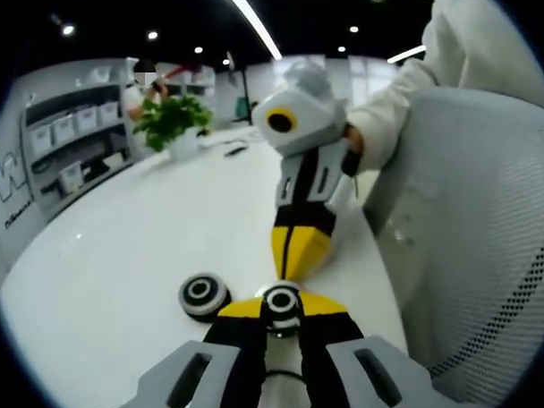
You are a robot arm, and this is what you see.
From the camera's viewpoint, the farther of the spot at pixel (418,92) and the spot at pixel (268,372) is the spot at pixel (418,92).
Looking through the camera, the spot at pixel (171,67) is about 276.6 centimeters away.
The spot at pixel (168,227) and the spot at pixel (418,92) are 41.4 centimeters apart.
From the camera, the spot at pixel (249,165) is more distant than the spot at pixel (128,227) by 22.1 centimeters.
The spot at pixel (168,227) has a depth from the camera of 26.3 centimeters.
